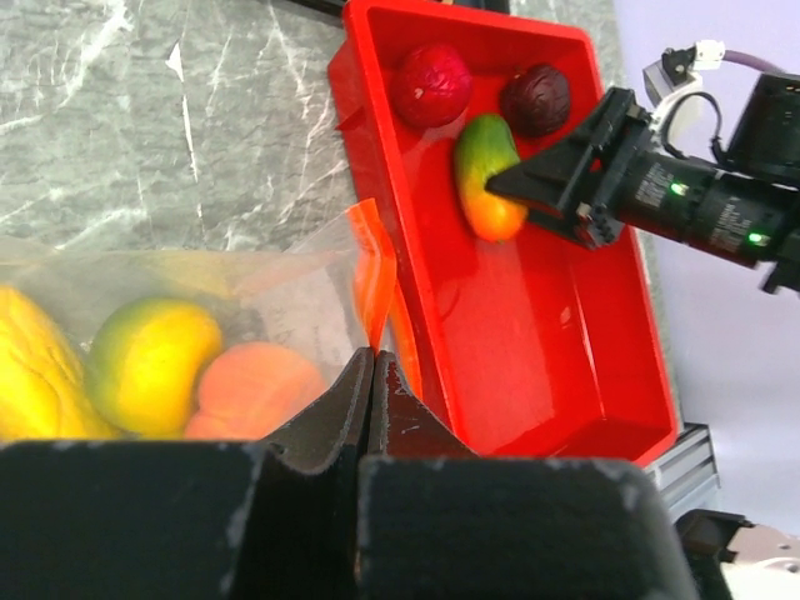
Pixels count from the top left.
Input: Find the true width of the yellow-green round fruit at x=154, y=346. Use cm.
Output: Roughly 5.8 centimeters
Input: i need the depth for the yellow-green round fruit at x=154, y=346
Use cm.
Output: Roughly 25.8 centimeters
